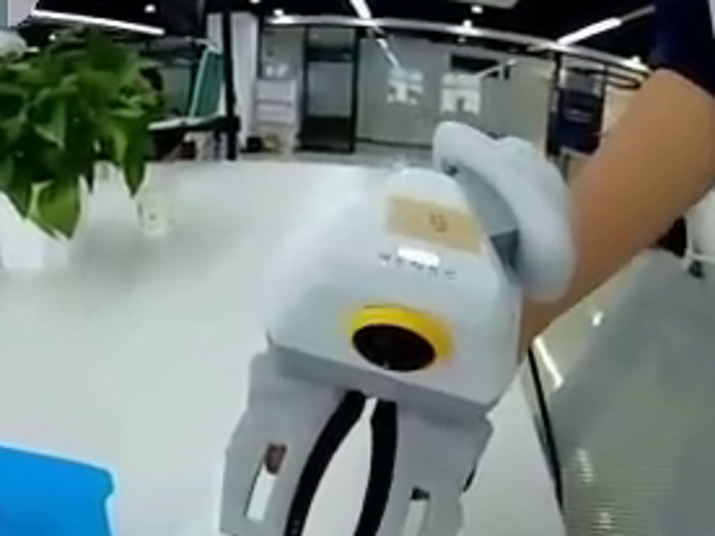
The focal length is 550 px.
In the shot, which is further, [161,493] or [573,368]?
[573,368]

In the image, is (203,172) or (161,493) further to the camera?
(203,172)

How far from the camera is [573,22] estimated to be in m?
5.35

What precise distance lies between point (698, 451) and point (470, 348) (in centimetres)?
23.7

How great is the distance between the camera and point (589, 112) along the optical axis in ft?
18.55

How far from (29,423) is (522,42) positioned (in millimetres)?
6349

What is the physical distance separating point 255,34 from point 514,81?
2.94 meters

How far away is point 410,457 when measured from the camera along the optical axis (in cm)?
17.0

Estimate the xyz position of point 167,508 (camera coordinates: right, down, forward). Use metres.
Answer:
(-0.109, 0.139, 0.279)

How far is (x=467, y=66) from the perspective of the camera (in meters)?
5.78

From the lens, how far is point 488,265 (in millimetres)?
139

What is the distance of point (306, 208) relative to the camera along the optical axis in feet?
3.61

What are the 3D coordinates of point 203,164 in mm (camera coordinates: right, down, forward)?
(-506, -362, 1775)

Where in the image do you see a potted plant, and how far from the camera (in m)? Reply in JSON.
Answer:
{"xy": [40, 138], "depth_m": 0.566}

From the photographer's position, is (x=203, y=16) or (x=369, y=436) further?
(x=203, y=16)

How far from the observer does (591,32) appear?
5.30 meters

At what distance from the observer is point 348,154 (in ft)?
19.54

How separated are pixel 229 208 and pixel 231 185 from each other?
29.3 centimetres
